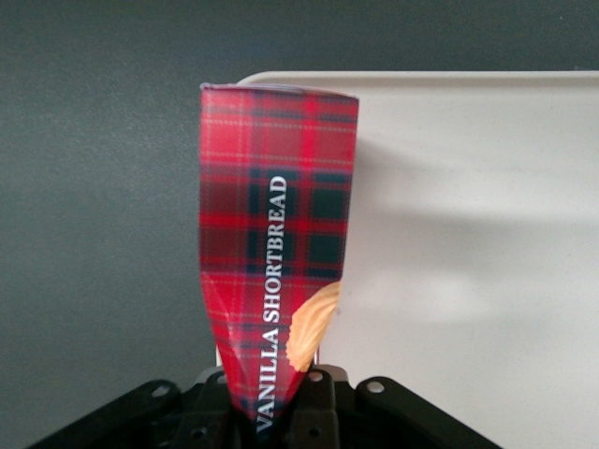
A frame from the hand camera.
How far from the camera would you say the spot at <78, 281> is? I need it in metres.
0.215 m
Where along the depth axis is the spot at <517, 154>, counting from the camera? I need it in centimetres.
20.3 cm
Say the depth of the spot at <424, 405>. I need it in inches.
3.9 in
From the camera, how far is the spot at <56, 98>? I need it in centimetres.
20.1 cm
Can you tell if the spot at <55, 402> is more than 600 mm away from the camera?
no
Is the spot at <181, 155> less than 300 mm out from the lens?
yes
